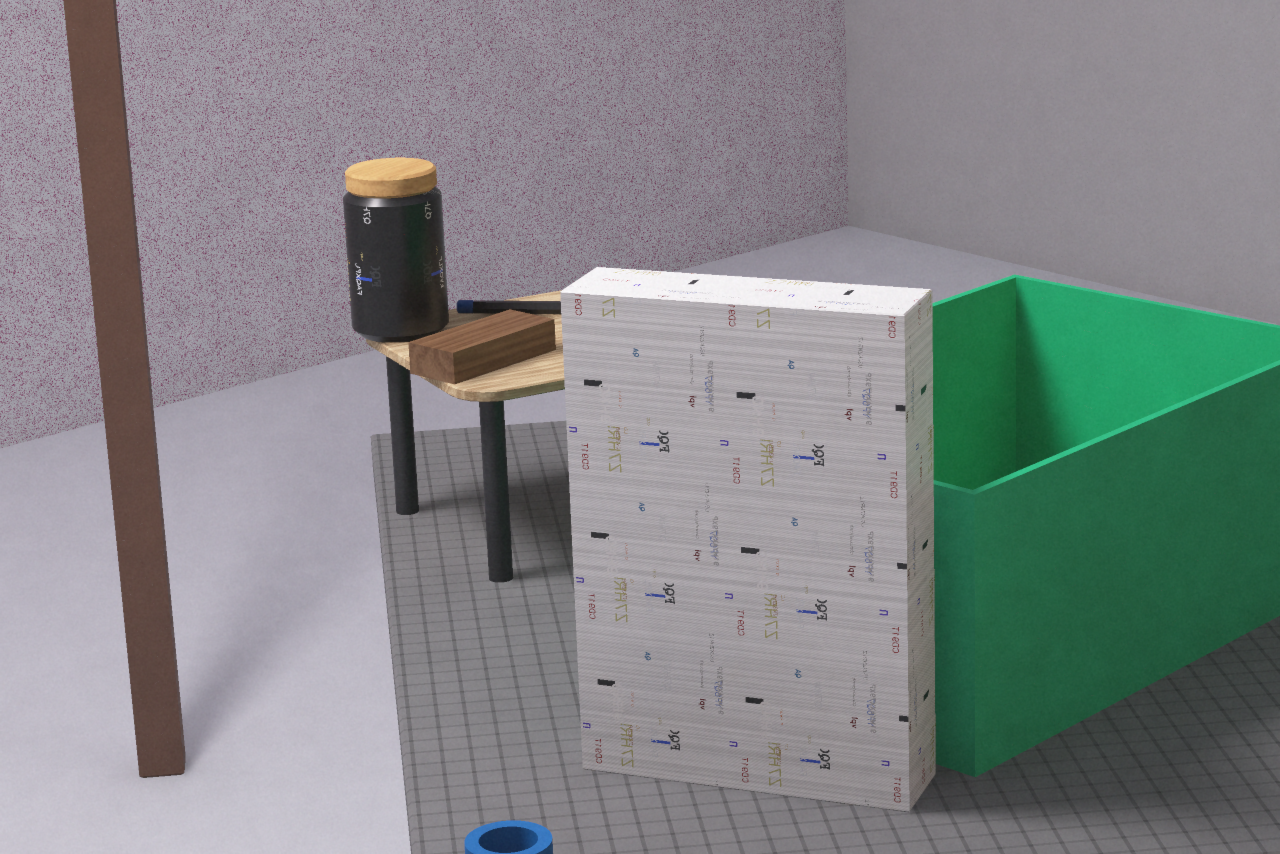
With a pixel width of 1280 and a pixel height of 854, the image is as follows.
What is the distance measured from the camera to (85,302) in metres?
4.768

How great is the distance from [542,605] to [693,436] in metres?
0.371

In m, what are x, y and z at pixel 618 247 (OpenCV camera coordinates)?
(-0.040, -0.333, 5.496)

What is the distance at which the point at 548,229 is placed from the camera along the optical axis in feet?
17.635

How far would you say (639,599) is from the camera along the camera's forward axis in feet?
5.448

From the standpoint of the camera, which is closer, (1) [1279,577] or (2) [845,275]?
(1) [1279,577]

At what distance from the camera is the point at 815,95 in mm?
5747

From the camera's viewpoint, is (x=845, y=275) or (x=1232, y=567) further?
(x=845, y=275)

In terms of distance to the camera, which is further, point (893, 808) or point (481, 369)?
point (481, 369)

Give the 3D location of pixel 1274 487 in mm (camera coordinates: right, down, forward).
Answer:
(398, 38, 1858)

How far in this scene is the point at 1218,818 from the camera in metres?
1.618

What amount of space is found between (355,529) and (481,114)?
1.164 meters

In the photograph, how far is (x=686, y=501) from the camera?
1631 mm

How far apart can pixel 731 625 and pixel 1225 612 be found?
0.372 metres

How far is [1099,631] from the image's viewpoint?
5.722ft

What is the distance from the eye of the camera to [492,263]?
530.6 cm

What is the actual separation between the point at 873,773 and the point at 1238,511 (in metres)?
0.339

